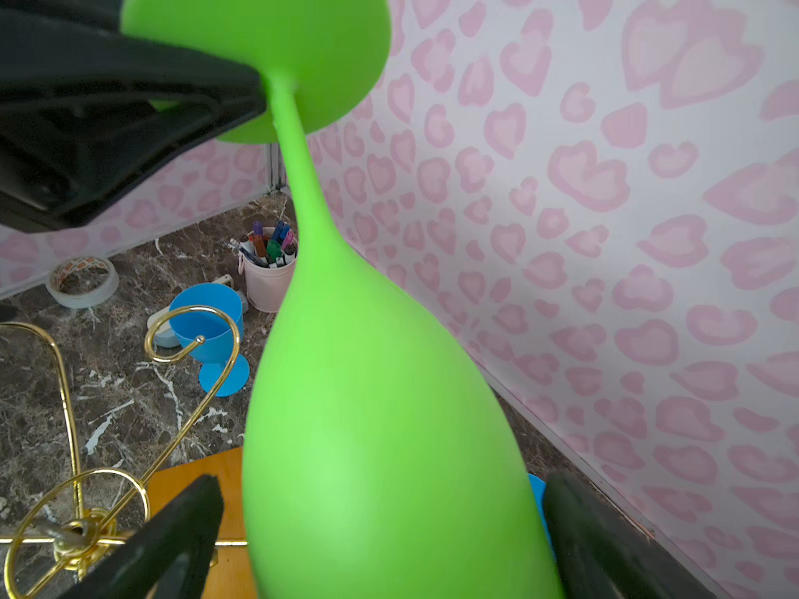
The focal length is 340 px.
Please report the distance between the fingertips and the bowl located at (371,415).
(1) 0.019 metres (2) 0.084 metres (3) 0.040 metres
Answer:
3
